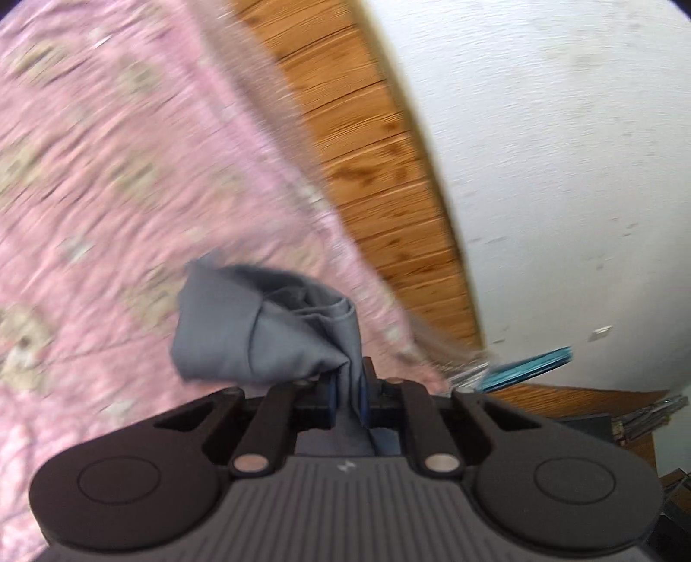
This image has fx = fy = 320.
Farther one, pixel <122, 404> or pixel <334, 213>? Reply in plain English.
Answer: Between pixel <334, 213> and pixel <122, 404>, the one that lies farther from the camera is pixel <334, 213>.
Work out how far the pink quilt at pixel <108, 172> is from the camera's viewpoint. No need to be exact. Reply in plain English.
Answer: Measured from the camera, the pink quilt at pixel <108, 172> is 20 cm away.
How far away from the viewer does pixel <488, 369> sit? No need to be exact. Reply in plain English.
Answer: Pixel <488, 369> has a depth from the camera of 100 cm.
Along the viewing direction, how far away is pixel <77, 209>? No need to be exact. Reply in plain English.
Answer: The depth of pixel <77, 209> is 17 cm.
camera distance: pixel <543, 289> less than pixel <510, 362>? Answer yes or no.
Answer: yes
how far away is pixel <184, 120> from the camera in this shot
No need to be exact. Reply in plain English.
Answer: The camera sees pixel <184, 120> at a depth of 29 cm.
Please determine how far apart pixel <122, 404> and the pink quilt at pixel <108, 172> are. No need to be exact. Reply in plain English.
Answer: distance from pixel <122, 404> to the pink quilt at pixel <108, 172> is roughly 18 cm
